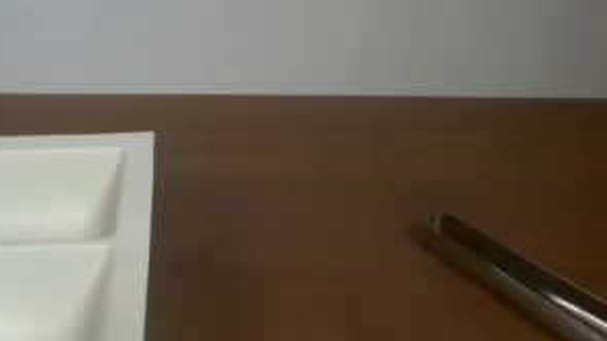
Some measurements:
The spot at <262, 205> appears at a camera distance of 0.464 m.
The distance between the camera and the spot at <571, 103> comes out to 0.660 m.
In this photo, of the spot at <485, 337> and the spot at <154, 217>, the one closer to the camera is the spot at <485, 337>.
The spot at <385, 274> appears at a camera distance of 0.406 m.
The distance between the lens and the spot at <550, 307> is 0.373 m.
